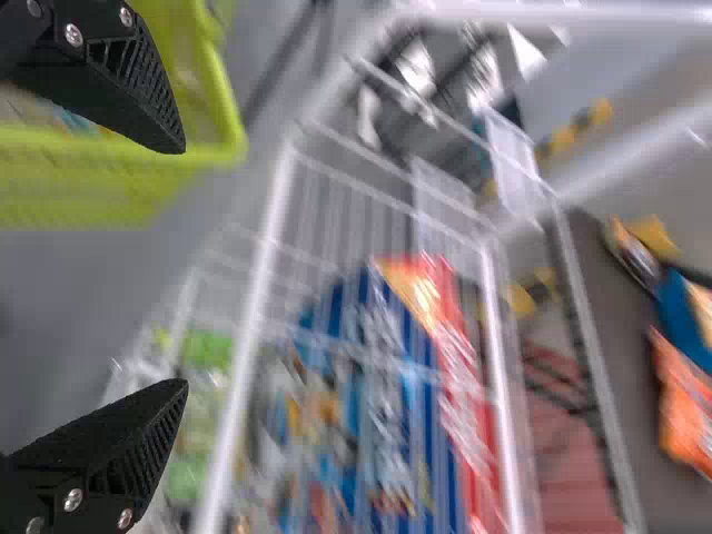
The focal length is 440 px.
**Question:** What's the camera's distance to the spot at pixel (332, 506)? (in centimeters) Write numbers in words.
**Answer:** Thirty-seven centimetres

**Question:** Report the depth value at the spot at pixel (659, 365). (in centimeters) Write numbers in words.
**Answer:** One hundred one centimetres

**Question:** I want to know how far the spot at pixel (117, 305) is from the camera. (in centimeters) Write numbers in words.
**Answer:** One hundred thirteen centimetres

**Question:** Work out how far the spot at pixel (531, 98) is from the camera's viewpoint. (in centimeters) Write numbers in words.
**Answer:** Two hundred seven centimetres

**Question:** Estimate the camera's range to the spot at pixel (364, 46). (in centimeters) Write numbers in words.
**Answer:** Thirty-one centimetres

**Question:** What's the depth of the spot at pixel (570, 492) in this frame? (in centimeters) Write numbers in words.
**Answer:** One hundred eighty-five centimetres

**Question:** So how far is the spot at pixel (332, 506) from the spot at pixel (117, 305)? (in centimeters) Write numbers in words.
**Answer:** Ninety-seven centimetres

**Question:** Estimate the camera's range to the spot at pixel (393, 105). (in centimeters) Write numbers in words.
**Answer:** Two hundred twenty-five centimetres

